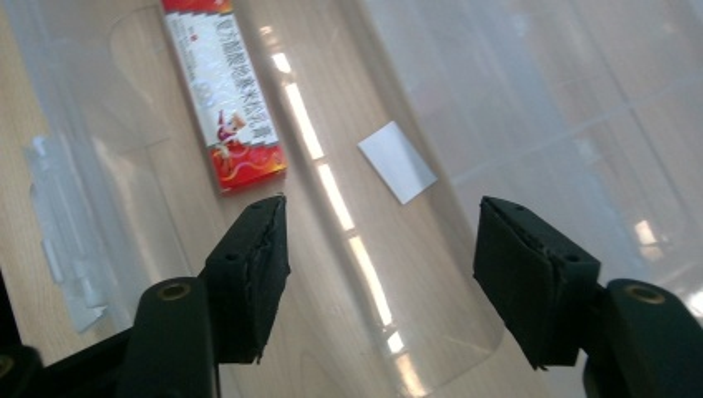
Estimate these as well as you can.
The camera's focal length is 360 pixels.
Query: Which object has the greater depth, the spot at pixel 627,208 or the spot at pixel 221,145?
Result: The spot at pixel 627,208
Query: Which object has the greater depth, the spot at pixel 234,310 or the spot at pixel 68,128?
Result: The spot at pixel 68,128
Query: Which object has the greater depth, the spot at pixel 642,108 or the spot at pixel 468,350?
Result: The spot at pixel 642,108
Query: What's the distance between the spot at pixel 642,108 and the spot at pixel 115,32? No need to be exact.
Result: Roughly 41cm
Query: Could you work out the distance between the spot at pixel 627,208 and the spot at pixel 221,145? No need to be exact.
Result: Roughly 31cm
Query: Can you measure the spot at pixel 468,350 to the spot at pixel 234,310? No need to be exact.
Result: Roughly 21cm
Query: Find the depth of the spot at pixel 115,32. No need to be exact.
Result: Roughly 24cm
